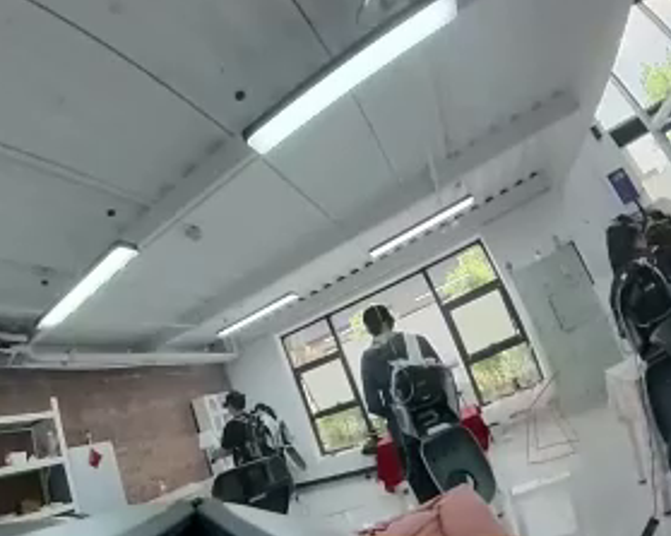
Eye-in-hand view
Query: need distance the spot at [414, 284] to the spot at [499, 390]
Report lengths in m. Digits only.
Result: 1.94
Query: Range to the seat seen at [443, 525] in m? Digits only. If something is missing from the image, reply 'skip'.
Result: 0.96
